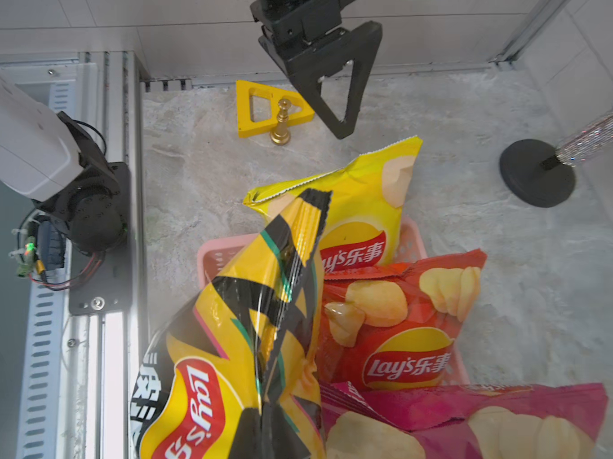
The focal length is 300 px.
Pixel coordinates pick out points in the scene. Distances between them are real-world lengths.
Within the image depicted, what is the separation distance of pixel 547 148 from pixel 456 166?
0.498 ft

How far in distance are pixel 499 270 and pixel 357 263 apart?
30.5 centimetres

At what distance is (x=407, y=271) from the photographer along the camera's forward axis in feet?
0.878

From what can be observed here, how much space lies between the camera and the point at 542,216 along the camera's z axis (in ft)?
1.769

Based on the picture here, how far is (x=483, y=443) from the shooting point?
0.195 meters

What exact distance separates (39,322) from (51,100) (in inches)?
13.04

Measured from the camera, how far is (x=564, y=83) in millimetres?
608

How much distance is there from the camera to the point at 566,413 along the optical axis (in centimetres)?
21.4

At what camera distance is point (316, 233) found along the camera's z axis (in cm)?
10.6

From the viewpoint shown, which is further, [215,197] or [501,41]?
[501,41]

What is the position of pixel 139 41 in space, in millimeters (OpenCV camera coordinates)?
(-281, -292, 482)

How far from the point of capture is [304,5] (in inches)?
9.02

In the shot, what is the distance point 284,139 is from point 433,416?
1.303 ft

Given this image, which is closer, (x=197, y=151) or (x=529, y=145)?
(x=197, y=151)

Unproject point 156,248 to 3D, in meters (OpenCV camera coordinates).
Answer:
(-0.207, 0.024, 0.388)

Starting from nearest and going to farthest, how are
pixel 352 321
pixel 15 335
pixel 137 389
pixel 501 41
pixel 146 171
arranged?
1. pixel 137 389
2. pixel 352 321
3. pixel 15 335
4. pixel 146 171
5. pixel 501 41

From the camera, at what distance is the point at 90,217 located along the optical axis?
0.943ft

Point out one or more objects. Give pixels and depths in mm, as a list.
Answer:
- magenta bag (471, 442): 195 mm
- red bag (392, 317): 248 mm
